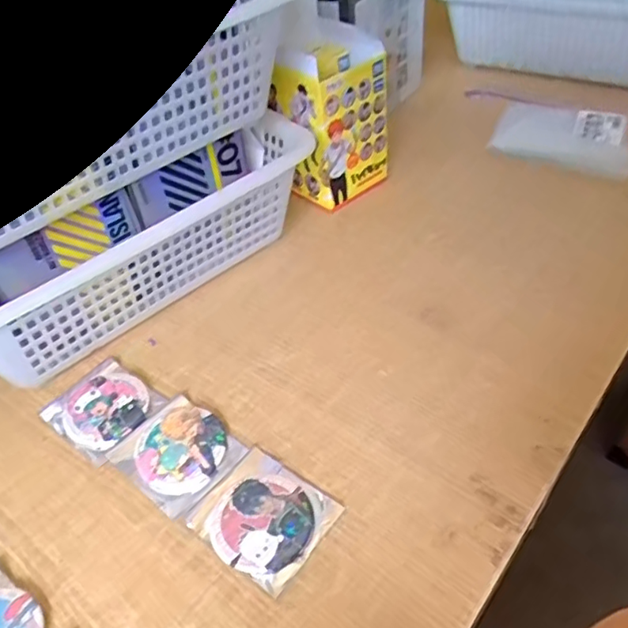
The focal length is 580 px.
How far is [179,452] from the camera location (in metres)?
0.402

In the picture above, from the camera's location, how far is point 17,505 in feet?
1.283

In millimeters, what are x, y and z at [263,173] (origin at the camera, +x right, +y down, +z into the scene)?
(-43, -121, 499)

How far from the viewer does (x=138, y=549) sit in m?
0.362

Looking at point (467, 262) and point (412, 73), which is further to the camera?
point (412, 73)

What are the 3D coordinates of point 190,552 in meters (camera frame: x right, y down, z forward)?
(-0.076, 0.147, 0.356)

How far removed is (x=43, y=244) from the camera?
1.435ft

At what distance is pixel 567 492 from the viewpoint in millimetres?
1187

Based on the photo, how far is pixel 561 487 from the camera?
46.72 inches

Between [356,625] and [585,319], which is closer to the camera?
[356,625]

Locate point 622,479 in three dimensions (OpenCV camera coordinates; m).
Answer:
(0.609, 0.328, 1.148)

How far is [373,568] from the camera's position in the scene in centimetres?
34.2

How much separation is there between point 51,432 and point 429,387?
28.4 cm

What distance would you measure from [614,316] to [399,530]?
10.49 inches

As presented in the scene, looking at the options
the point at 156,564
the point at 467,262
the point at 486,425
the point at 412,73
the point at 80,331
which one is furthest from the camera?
the point at 412,73

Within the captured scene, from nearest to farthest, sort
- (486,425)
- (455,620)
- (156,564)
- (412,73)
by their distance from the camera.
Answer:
1. (455,620)
2. (156,564)
3. (486,425)
4. (412,73)

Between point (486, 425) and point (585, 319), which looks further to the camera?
point (585, 319)

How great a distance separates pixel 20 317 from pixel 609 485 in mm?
1148

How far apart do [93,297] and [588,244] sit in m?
0.424

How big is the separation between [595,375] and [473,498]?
0.149 meters

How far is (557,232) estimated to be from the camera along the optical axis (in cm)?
53.0

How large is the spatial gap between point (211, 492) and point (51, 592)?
0.109 meters

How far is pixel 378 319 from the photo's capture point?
0.490 metres
